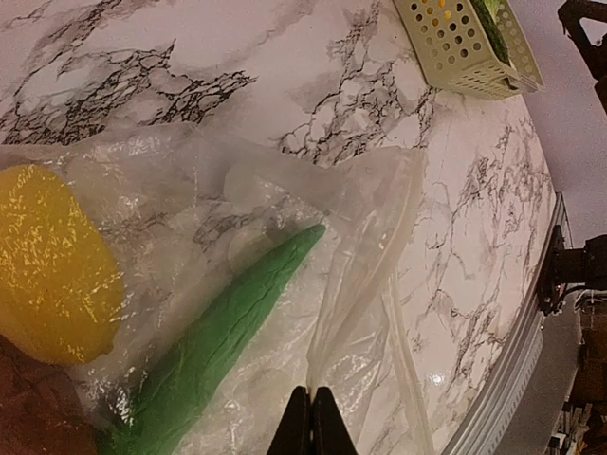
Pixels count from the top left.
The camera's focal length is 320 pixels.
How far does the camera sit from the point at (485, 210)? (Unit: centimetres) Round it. I'd say 33 centimetres.
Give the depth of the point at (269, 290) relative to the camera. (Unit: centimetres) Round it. 17 centimetres or so.
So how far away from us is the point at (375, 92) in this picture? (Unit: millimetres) Looks like 245 millimetres.
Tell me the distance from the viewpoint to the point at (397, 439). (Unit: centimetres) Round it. It's about 23 centimetres away.
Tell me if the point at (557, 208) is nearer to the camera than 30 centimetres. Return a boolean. false
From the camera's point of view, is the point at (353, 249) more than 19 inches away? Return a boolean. false
